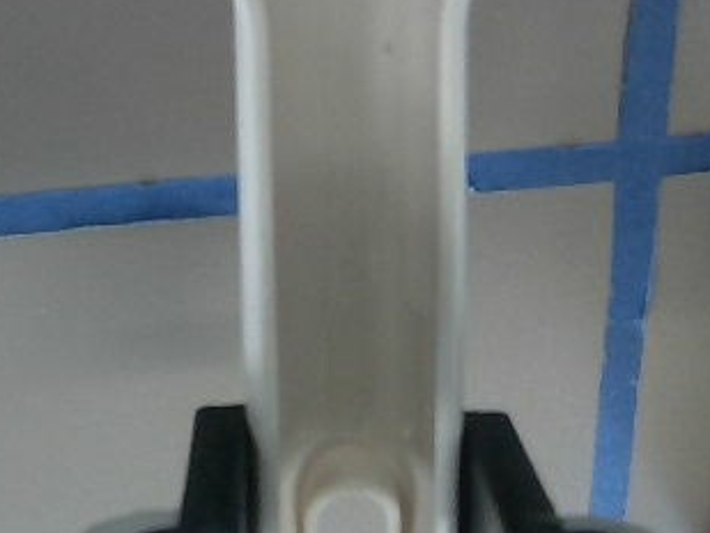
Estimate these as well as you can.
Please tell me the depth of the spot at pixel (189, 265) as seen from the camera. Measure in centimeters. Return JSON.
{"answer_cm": 22.6}
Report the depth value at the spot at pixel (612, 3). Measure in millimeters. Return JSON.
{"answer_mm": 216}
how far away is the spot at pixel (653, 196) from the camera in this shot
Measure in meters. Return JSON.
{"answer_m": 0.233}
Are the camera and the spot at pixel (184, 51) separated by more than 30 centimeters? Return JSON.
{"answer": false}
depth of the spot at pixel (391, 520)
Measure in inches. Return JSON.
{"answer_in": 6.0}
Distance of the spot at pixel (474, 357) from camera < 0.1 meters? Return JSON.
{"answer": false}
